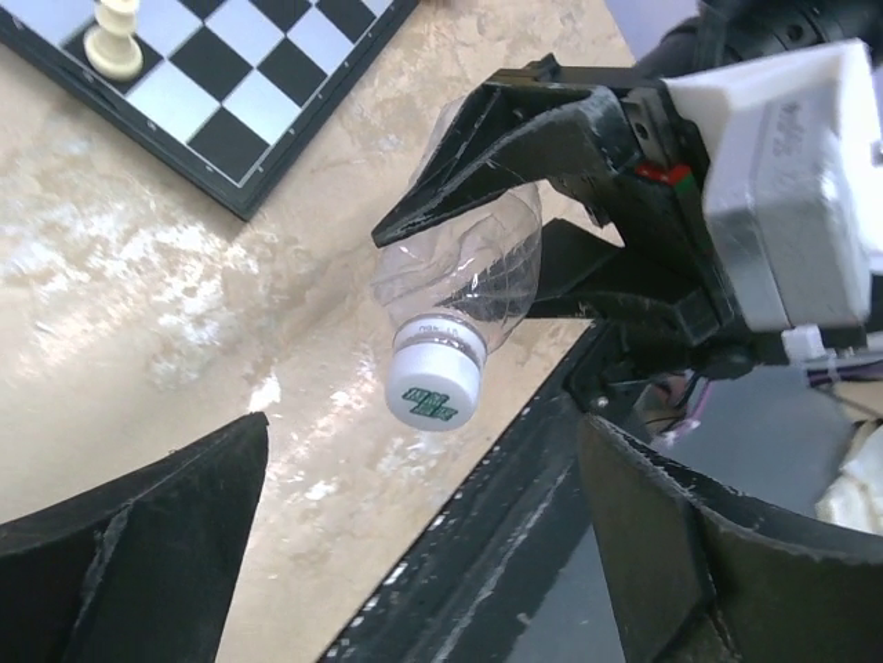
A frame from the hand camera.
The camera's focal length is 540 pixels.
Prompt: Is the chessboard at (x=240, y=82) to be moved right or left in the image to line up with the gripper, which stays still?
Response: right

Prompt: State whether the bottle at (x=455, y=286) appears to the left or right of the gripper in the photo.
Response: right

Prompt: In reach or out of reach: with a 8.2 mm straight-line reach from the fingertips, is the white cap at (x=433, y=383) within reach?
Response: No.

Prompt: If the gripper picked up the chessboard at (x=240, y=82), would it bring it closer to the camera or farther from the camera to place it at the white cap at (x=433, y=383)?
Response: closer

